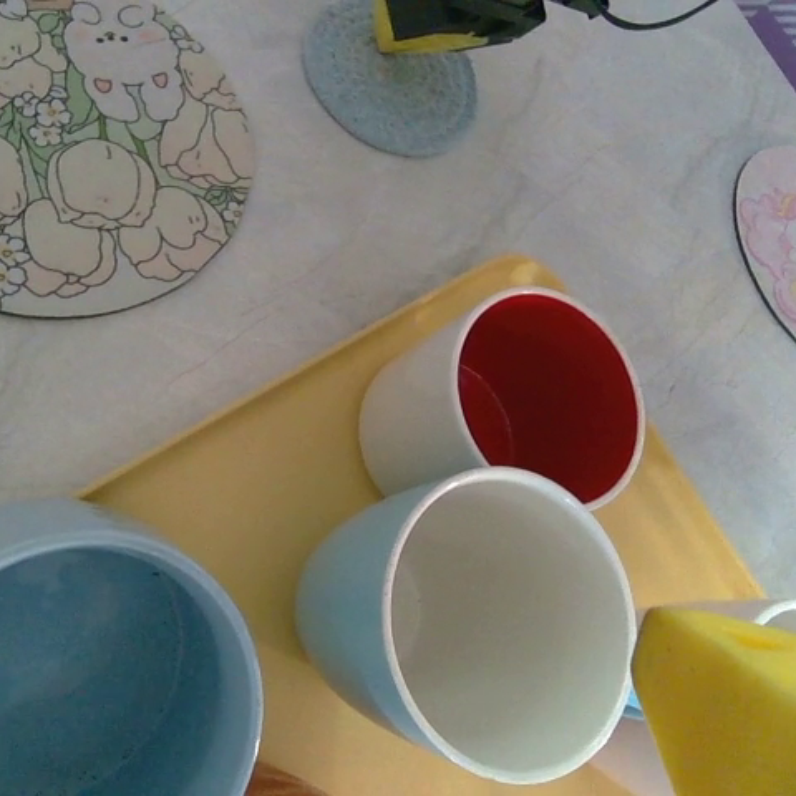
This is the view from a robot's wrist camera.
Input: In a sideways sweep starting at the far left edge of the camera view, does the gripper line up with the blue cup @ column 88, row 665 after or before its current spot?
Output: before
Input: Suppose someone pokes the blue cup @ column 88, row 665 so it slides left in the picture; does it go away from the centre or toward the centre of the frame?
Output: away from the centre
